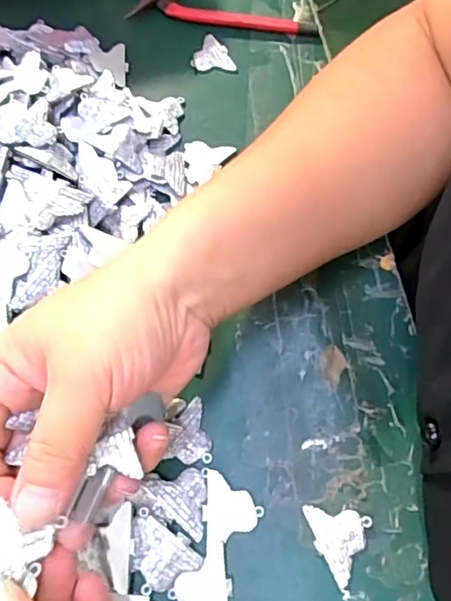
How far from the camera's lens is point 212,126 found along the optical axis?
0.350m

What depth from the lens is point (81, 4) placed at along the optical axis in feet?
1.285

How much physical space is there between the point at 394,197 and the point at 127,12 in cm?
24.4

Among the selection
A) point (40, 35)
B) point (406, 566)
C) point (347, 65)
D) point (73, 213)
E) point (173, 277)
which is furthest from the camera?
point (40, 35)

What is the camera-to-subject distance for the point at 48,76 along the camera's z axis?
34.1cm

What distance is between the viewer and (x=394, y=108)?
0.869ft

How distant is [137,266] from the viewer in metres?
0.233

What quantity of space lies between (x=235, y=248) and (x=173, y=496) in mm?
120

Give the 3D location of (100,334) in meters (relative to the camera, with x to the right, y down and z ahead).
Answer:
(-0.046, 0.012, 0.216)

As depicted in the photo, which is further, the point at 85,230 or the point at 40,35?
the point at 40,35

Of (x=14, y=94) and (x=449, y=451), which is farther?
(x=14, y=94)

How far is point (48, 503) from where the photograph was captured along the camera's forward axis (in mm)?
209

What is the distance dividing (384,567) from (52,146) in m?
0.281

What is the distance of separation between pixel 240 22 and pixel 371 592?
34.8 centimetres

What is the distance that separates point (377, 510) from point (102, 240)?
0.658 feet

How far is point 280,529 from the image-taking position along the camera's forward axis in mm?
269

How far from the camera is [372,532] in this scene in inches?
10.40

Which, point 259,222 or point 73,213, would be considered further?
point 73,213

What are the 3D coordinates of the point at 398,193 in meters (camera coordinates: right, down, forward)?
(0.088, -0.055, 0.276)

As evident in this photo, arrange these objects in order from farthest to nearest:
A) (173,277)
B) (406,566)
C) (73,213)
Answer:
(73,213), (406,566), (173,277)

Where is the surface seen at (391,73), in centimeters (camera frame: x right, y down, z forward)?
(8.4, -11.5, 27.0)

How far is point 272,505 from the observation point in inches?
10.72

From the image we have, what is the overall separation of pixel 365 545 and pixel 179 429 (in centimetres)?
10.2
